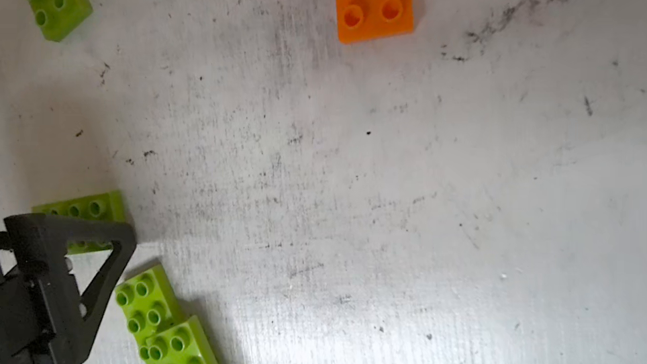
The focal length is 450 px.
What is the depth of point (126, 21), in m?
0.248
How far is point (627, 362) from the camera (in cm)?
18.6
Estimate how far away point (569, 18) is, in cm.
17.9
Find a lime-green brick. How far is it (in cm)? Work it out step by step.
Position in the image: (145, 295)
Edge pixels: (127, 323), (176, 300)
Size in pixels = √((176 - 127)² + (323 - 300)²) = 54 px
Real size ≈ 3.1 cm
Distance = focal length × real size / size in pixels = 450 × 3.1 / 54 = 25.8 cm
